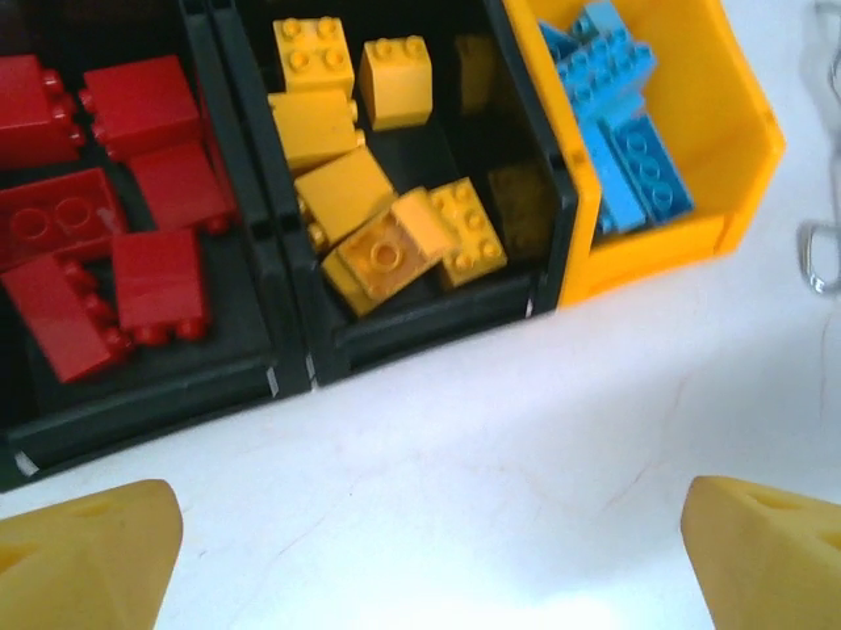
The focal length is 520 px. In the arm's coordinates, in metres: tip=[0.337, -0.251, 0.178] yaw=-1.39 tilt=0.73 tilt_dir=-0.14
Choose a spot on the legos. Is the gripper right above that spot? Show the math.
Legos: at (380, 222)
Going straight down, the gripper lands at: (337, 466)
Error right in the image ≈ 0.011 m
Error up in the image ≈ 0.107 m
Image right, in the arm's axes = (cos(yaw), sin(yaw)) = (cos(-1.39), sin(-1.39)) = (0.180, -0.984)
Image up, in the arm's axes = (-sin(yaw), cos(yaw)) = (0.984, 0.180)
Move = error right × image right + error up × image up = 0.011 × (0.180, -0.984) + 0.107 × (0.984, 0.180) = (0.107, 0.008) m
Goal = tip + move = (0.337, -0.251) + (0.107, 0.008) = (0.444, -0.243) m
Length of the move = √(0.107² + 0.008²) = 0.107 m
Lined up (within 0.02 m)? 0.107 ≥ 0.02, so no
